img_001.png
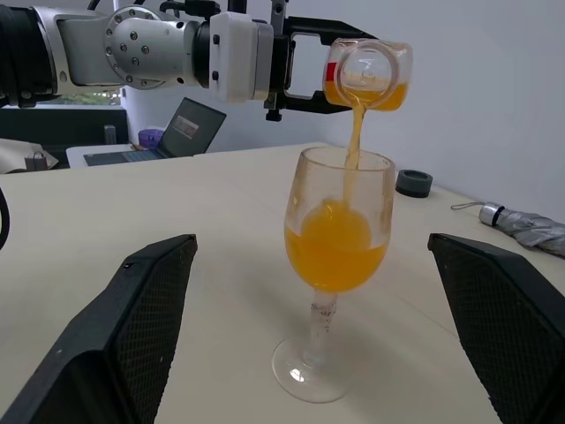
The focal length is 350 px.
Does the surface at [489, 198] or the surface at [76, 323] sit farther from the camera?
surface at [489, 198]
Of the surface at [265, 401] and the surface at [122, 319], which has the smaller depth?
surface at [122, 319]
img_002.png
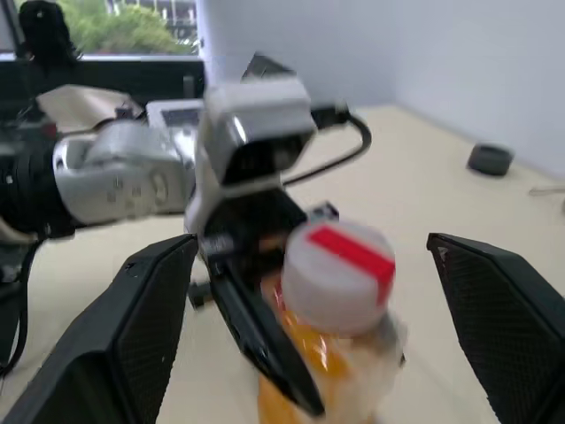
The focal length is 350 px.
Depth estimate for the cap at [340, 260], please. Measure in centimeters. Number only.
13.3
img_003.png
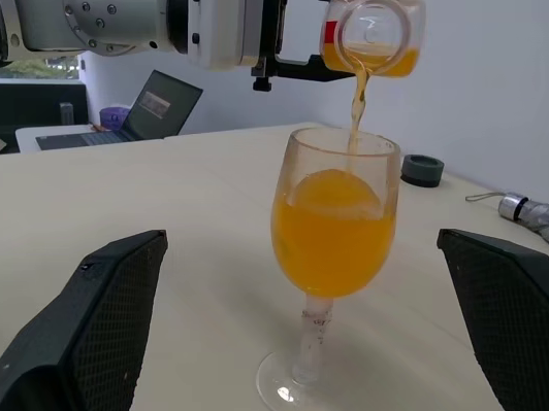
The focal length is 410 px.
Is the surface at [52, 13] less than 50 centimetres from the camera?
Yep.
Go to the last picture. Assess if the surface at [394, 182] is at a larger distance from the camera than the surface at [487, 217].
Nope.
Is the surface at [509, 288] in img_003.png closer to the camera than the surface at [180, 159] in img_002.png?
Yep.
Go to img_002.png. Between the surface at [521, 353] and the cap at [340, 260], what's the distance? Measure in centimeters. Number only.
7.1
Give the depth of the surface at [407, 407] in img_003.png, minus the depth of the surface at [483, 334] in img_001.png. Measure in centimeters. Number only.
20.3
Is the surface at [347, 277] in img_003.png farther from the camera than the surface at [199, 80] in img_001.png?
Nope.
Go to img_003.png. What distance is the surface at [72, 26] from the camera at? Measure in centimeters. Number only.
26.9
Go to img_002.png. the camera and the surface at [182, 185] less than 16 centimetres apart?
Nope.
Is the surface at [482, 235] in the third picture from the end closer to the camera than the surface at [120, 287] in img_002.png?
Nope.
